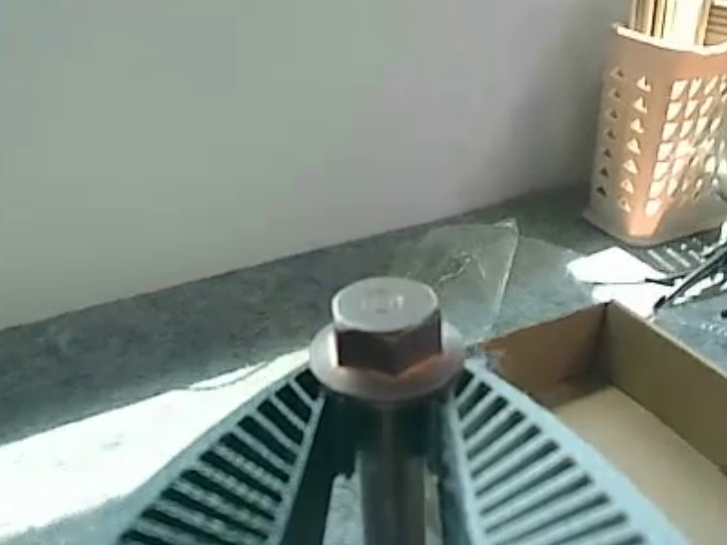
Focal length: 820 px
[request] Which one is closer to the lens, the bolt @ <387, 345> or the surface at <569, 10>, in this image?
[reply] The bolt @ <387, 345>, by the look of it.
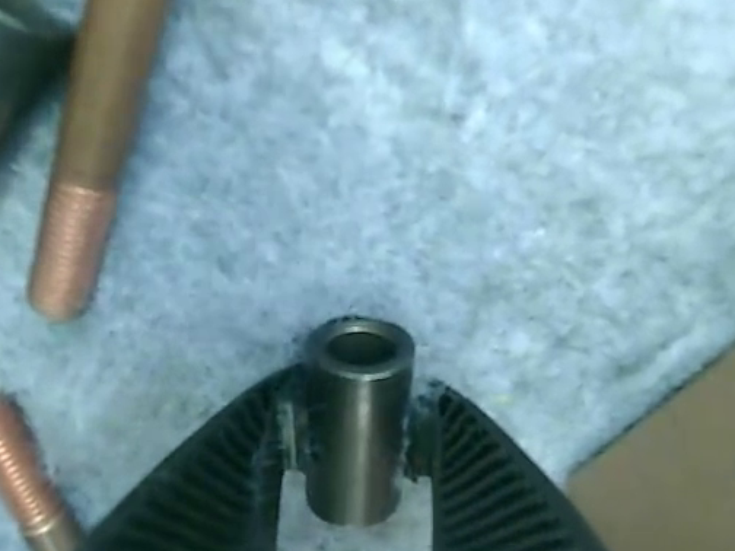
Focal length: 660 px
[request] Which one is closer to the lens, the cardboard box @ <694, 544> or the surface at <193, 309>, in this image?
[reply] The cardboard box @ <694, 544>, by the look of it.
